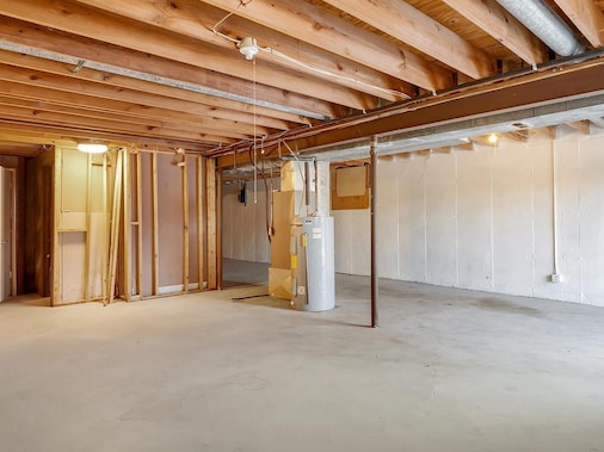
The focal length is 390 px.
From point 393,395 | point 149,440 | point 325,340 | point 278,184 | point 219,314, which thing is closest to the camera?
point 149,440

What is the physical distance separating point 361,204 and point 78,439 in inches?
249

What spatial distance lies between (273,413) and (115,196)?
14.4 feet

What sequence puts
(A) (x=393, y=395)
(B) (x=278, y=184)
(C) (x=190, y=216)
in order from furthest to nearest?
(B) (x=278, y=184) → (C) (x=190, y=216) → (A) (x=393, y=395)

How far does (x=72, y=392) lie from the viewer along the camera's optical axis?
2723 millimetres

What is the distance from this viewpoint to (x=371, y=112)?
370 centimetres

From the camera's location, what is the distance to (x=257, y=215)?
34.4 feet

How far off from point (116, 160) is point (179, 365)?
12.0 ft

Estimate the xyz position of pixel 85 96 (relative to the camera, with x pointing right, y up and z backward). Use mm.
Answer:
(-1922, 1166, -3643)

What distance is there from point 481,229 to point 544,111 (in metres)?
3.08

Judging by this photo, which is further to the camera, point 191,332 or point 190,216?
point 190,216

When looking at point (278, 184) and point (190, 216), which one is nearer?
point (190, 216)

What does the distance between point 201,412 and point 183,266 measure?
4.06 metres

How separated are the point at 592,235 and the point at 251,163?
471cm

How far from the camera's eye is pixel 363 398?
245 centimetres

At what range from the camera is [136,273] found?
583 cm

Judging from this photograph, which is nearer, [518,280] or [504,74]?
[504,74]

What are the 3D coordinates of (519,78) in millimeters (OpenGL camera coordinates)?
(1604, 1090, -2741)

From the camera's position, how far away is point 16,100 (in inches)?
146

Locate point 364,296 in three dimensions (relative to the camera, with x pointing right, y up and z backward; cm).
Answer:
(92, -102, -569)

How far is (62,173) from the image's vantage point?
18.0 feet

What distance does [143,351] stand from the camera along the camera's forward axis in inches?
138

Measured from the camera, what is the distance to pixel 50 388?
2811 millimetres
